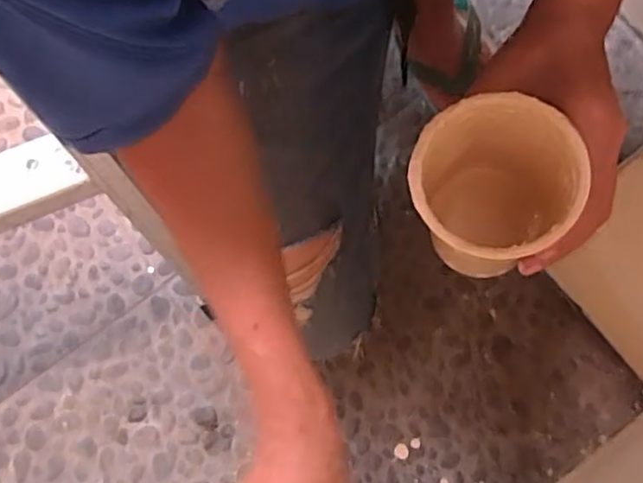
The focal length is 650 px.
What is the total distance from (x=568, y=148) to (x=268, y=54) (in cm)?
25.3

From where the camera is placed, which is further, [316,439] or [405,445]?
[405,445]

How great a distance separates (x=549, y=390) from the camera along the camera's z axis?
655mm

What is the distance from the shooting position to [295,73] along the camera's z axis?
0.509 metres

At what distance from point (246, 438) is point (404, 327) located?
0.655 ft

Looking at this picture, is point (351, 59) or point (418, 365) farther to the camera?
point (418, 365)

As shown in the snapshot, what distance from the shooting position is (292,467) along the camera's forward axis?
383mm

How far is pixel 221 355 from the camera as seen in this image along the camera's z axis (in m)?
0.694

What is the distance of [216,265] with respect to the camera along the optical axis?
39.5 centimetres

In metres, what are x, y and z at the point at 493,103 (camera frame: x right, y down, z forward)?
(0.093, -0.074, 0.346)

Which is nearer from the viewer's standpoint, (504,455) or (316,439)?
(316,439)

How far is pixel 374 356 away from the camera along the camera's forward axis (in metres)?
0.685

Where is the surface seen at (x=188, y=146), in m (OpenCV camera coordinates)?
(-0.081, -0.058, 0.396)

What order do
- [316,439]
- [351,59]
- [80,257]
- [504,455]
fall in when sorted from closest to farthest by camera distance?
[316,439] < [351,59] < [504,455] < [80,257]

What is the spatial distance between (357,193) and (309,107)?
0.291 ft

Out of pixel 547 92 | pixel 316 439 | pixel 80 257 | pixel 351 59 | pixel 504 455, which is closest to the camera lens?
pixel 547 92

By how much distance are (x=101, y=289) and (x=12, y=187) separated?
0.249 m

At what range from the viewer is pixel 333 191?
0.549 m

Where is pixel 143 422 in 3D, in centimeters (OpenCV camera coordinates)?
(-18.6, 18.9, 68.1)

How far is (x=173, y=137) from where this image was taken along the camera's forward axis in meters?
0.393

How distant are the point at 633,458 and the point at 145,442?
471 mm

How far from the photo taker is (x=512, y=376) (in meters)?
0.662

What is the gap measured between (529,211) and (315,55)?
21.7 centimetres
